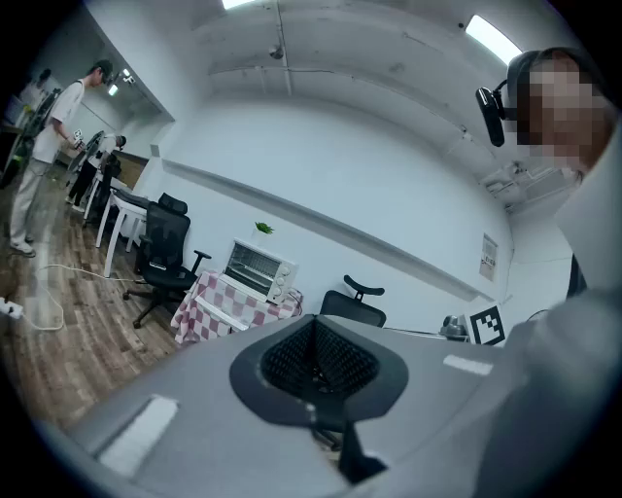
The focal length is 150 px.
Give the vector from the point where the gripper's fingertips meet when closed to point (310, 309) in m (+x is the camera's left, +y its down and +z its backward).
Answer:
(0.028, 0.543, -1.217)

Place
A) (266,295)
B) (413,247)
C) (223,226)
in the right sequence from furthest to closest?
(223,226) > (413,247) > (266,295)

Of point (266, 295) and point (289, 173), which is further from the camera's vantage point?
point (289, 173)

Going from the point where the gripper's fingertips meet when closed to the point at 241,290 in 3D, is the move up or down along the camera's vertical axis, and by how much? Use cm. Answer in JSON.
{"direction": "down", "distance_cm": 19.3}

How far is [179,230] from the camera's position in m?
1.231

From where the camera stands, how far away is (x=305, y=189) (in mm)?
1304

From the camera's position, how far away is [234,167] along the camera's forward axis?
1.347 meters

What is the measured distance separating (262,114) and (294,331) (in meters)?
2.286

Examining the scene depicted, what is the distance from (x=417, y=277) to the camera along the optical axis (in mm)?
1339

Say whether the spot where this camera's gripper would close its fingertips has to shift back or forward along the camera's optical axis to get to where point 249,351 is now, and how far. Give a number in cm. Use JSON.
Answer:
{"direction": "back", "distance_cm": 5.0}

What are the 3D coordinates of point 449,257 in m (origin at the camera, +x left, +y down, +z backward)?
(-1.454, 0.109, -1.223)

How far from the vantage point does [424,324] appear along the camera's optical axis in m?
1.278

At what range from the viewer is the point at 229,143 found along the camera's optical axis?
1392 millimetres

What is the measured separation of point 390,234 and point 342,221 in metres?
0.462

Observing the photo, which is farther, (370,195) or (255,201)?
(255,201)

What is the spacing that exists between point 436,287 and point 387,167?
141.8cm

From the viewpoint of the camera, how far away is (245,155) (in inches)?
53.68

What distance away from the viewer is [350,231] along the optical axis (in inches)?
54.74

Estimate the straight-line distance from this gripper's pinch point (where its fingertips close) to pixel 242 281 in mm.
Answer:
843

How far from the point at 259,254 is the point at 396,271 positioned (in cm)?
127.6

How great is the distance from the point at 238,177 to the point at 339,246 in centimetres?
124.2

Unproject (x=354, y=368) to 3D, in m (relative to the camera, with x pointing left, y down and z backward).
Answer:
(-0.022, 0.066, -0.064)

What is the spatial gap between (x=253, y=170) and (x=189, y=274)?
118.7cm

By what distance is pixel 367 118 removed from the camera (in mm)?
1416

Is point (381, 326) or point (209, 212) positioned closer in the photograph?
point (381, 326)

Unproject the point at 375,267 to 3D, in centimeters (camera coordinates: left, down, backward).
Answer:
(-61.4, 20.4, -135.7)

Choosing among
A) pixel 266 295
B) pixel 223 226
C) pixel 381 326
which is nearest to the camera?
pixel 266 295
